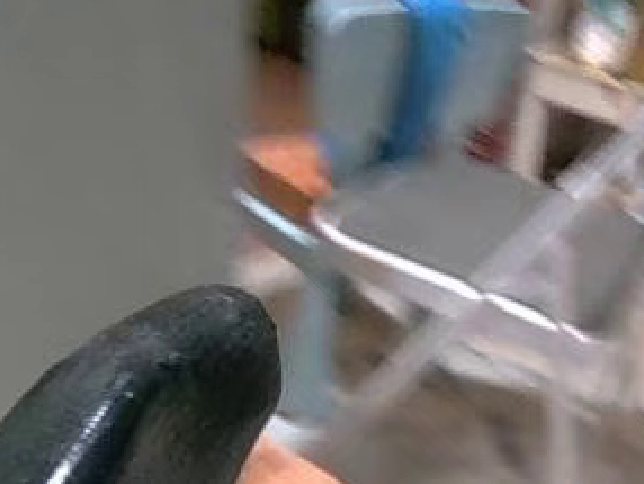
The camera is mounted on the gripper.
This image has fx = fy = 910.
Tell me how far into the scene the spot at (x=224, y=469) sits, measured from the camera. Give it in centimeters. About 9.8 centimeters.
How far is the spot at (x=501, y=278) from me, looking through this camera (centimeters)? That's 94.5 centimeters.
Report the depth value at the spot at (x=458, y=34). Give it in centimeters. That's 122.1 centimeters.
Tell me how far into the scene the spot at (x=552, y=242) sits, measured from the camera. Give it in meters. Estimated at 0.909 meters.
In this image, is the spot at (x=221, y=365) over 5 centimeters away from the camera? Yep.
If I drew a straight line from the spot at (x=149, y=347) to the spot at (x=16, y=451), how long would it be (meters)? They're about 0.015 meters apart.
